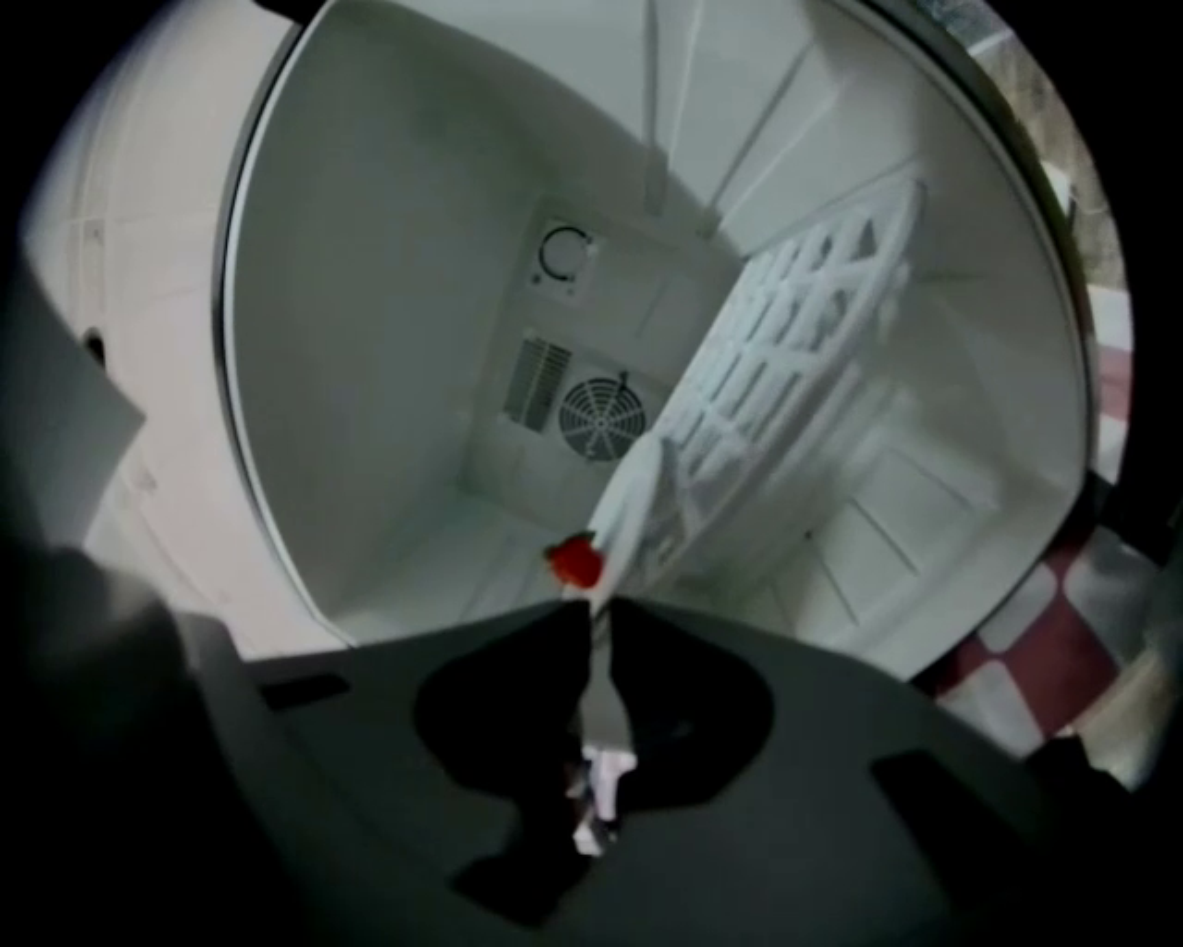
check: width of the round fan vent at (601, 415) < 0.2 metres?
Yes

How far off is the round fan vent at (601, 415) from whoever took this picture? Report lengths in m. Digits only.
0.249

